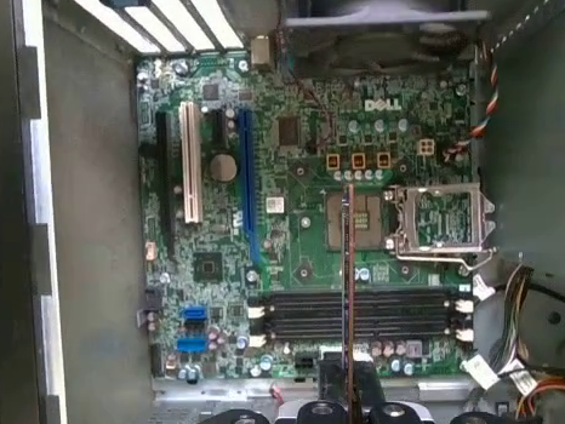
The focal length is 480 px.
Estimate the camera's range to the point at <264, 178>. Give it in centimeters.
35.7 cm
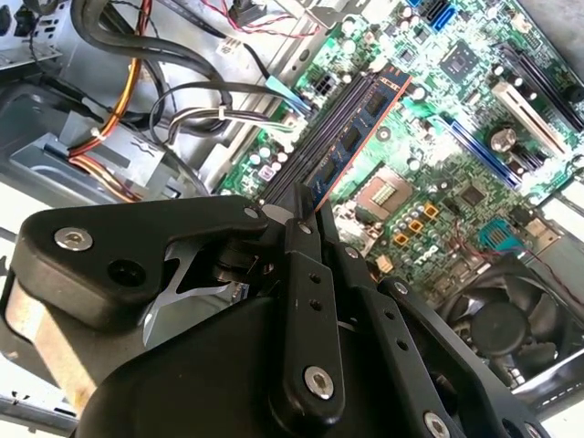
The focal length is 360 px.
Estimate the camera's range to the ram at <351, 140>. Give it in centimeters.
14.4 cm
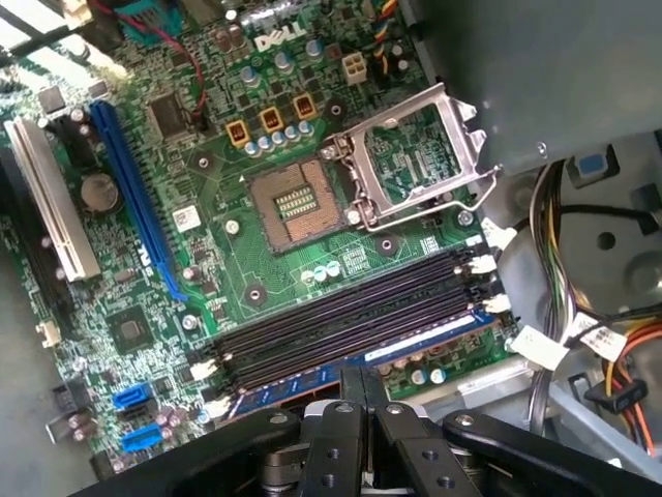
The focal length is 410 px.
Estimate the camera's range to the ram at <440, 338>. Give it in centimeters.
18.5 cm
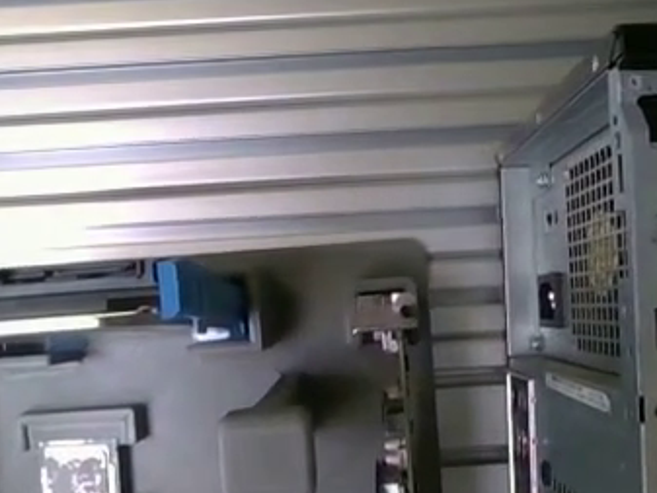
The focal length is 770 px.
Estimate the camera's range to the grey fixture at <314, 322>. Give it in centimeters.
37.1 cm
